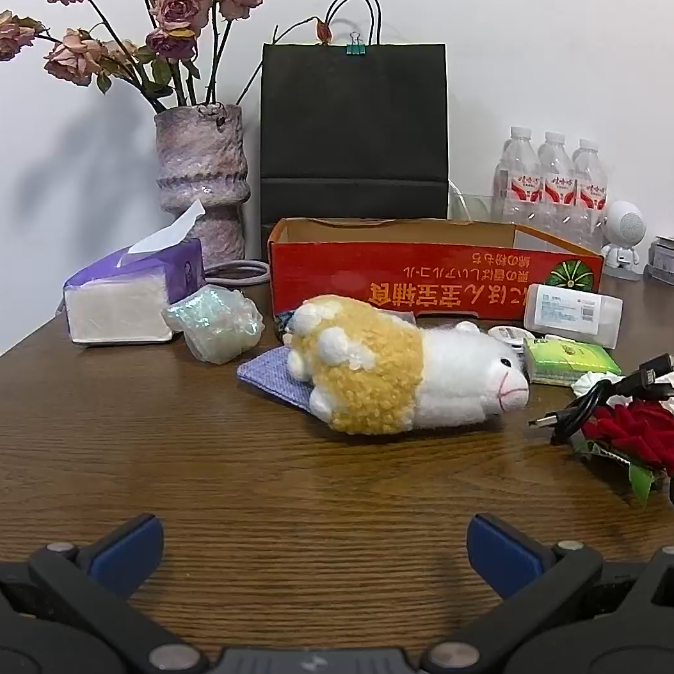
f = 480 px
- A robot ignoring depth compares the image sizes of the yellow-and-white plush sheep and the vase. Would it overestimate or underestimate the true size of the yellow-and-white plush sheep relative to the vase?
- overestimate
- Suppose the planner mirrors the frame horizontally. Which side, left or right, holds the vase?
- right
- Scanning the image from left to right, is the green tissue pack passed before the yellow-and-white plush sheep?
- no
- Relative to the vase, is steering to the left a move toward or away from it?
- toward
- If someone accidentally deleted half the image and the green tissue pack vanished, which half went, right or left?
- right
